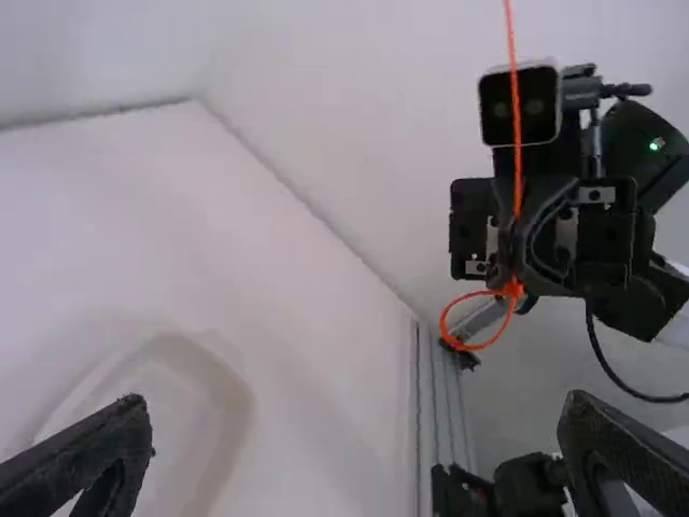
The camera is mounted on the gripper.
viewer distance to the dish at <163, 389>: 403 mm
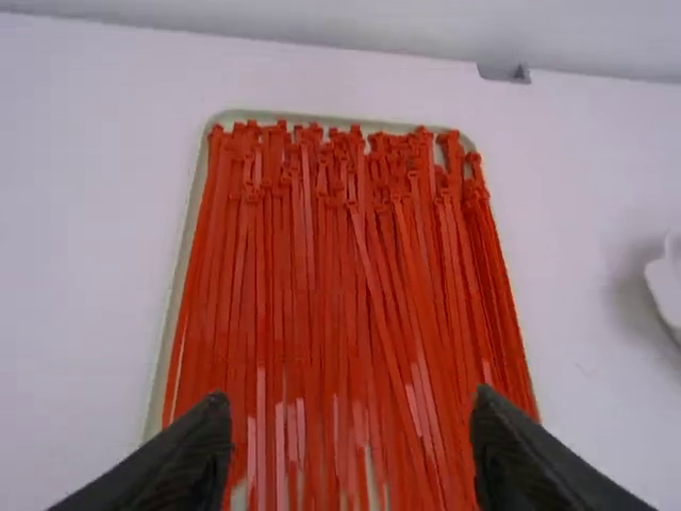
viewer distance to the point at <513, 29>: 490 mm
